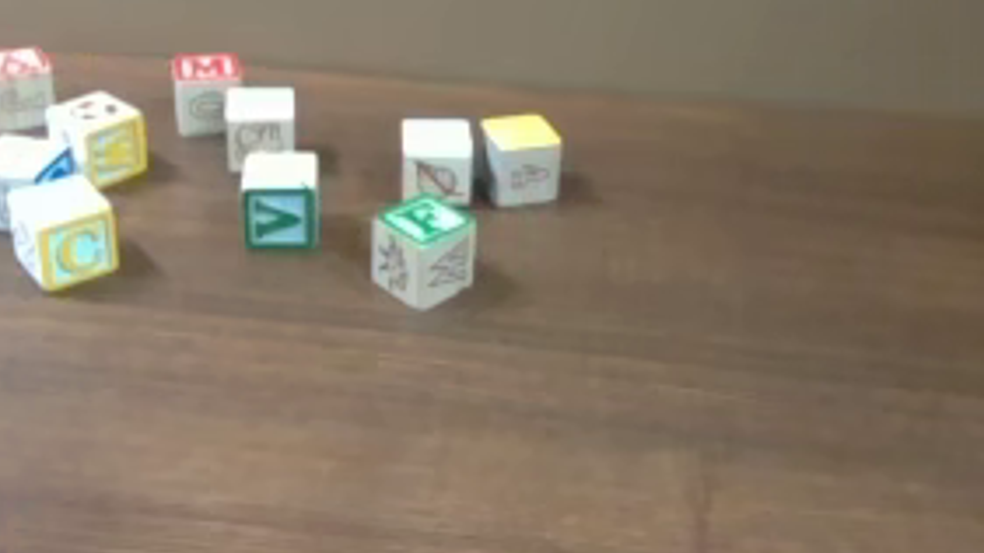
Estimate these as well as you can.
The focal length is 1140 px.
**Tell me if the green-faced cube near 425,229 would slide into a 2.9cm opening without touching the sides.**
nope

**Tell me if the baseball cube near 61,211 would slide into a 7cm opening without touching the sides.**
yep

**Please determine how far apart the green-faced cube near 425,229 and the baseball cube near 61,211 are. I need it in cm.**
about 14cm

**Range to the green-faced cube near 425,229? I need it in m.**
about 0.43m

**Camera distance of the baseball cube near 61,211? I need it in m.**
about 0.43m

